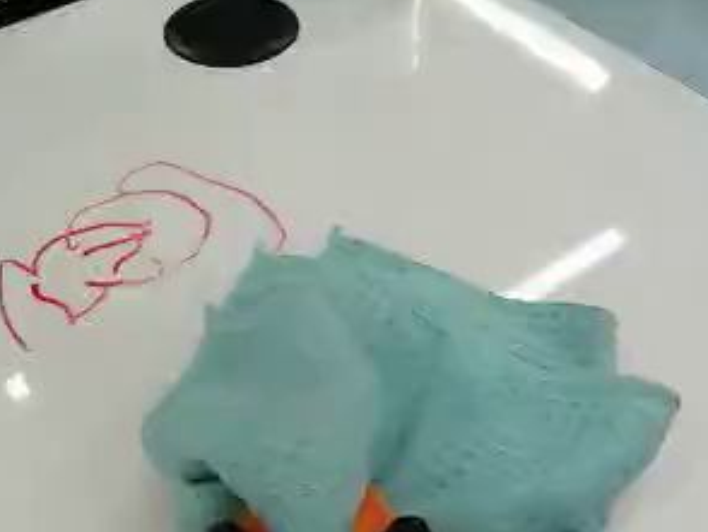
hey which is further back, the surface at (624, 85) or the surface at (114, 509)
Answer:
My answer is the surface at (624, 85).
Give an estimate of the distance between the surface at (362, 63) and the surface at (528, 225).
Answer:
Straight line: 6.5 inches.
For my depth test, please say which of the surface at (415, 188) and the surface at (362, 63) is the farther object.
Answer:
I'd go with the surface at (362, 63).
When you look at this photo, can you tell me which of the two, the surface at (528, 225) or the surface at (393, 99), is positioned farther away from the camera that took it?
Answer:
The surface at (393, 99) is deeper.
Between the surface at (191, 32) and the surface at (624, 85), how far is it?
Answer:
Around 11.0 inches.
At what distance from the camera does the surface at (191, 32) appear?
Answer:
Close to 16.7 inches.
